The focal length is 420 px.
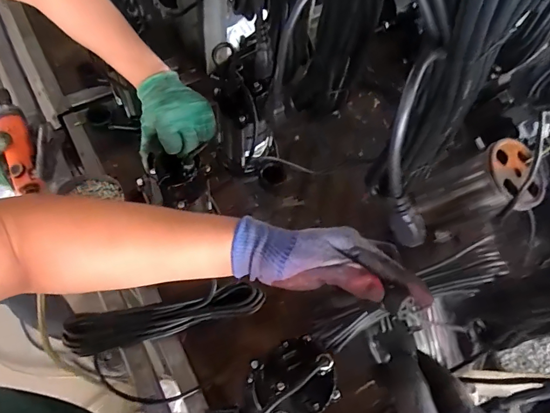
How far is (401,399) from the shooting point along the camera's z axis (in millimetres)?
336

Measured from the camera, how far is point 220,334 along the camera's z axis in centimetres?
79.7

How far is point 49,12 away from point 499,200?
758mm

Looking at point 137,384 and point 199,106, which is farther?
point 137,384

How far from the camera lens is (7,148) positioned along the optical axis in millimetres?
555

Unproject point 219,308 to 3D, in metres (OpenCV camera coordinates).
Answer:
(-0.098, 0.179, 0.728)

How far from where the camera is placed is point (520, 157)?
73.0 cm

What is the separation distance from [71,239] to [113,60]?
0.323m

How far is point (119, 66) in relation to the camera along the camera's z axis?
0.598m

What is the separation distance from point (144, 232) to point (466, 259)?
57.5 cm

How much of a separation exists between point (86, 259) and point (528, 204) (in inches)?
26.05

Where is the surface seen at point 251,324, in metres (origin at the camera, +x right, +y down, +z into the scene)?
(-0.045, 0.222, 0.786)

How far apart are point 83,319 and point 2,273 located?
1.168 ft

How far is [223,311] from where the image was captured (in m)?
0.732

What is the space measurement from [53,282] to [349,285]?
0.286 metres

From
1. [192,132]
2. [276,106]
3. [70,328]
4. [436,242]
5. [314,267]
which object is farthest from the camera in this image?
[436,242]

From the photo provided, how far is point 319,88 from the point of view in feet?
1.622

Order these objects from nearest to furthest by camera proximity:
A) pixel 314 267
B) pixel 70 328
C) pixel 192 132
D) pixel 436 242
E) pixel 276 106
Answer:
pixel 314 267
pixel 276 106
pixel 192 132
pixel 70 328
pixel 436 242

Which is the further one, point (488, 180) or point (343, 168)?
point (343, 168)

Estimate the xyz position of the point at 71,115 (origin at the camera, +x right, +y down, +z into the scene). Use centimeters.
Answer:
(-45.8, -20.4, 92.2)

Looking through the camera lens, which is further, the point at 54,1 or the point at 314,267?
the point at 54,1

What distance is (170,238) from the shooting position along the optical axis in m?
0.413

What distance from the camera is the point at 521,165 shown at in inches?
28.42
